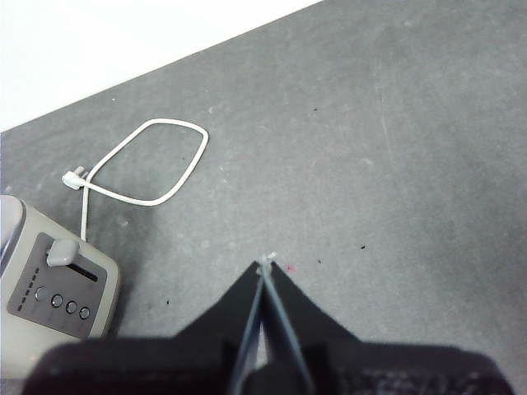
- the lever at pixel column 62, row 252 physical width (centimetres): 3.0
